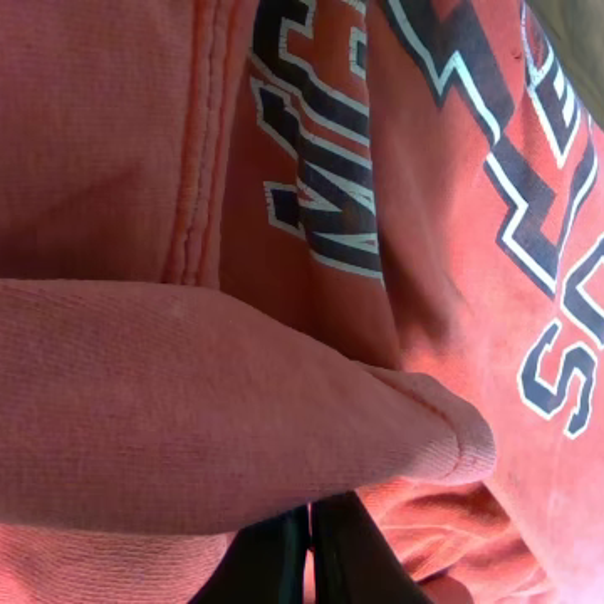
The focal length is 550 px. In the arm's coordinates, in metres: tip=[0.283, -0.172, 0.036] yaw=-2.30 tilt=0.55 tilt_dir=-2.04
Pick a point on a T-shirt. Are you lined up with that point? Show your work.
T-shirt: at (158, 220)
Where the gripper would land: (231, 413)
Gap right in the picture ≈ -0.015 m
Gap up in the picture ≈ 0.045 m
Picture right, in the arm's axes = (cos(yaw), sin(yaw)) = (cos(-2.30), sin(-2.30)) = (-0.666, -0.746)
Picture up, in the arm's axes = (-sin(yaw), cos(yaw)) = (0.746, -0.666)
Move = gap right × picture right + gap up × picture up = -0.015 × (-0.666, -0.746) + 0.045 × (0.746, -0.666) = (0.044, -0.019) m
Goal = tip + move = (0.283, -0.172) + (0.044, -0.019) = (0.327, -0.191) m
Distance to move = √(0.044² + (-0.019)²) = 0.048 m
Lined up (within 0.02 m)? 0.048 ≥ 0.02, so no
